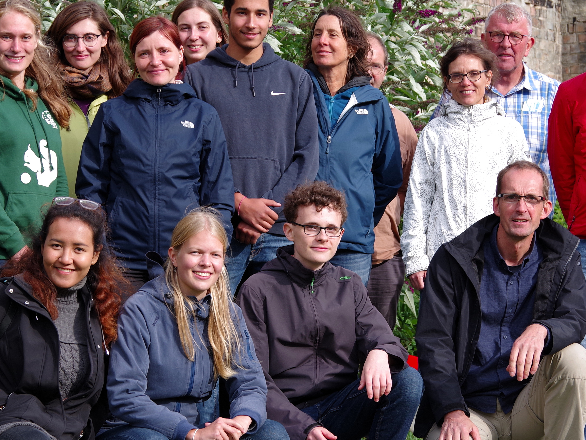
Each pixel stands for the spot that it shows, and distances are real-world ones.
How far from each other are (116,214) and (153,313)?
575 mm

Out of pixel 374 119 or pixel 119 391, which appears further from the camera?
pixel 374 119

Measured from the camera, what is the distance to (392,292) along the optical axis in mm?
5335

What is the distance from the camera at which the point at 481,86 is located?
512cm

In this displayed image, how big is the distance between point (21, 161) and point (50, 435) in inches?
47.2

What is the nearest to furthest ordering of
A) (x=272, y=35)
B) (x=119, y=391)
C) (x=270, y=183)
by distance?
(x=119, y=391)
(x=270, y=183)
(x=272, y=35)

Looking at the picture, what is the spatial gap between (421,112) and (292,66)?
3.12 meters

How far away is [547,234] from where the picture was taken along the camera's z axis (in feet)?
14.9

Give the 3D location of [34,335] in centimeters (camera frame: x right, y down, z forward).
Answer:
(-91, 41, 400)

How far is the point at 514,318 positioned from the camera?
4527 millimetres

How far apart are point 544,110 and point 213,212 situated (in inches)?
80.0

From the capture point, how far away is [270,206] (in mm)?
4662

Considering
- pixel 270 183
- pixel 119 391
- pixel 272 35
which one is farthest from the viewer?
pixel 272 35

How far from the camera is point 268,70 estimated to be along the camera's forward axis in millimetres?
4829

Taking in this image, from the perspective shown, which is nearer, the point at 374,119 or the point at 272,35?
the point at 374,119

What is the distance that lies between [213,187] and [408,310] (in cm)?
298

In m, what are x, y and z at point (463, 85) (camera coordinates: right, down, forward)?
(0.78, -0.62, 5.09)

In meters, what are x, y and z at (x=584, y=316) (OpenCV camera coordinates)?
(1.16, 0.38, 4.45)

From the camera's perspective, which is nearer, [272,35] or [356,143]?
[356,143]

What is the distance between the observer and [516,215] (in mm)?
4397

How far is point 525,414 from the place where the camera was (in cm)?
446

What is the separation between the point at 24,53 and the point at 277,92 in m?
1.07

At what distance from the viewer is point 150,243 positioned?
14.8ft
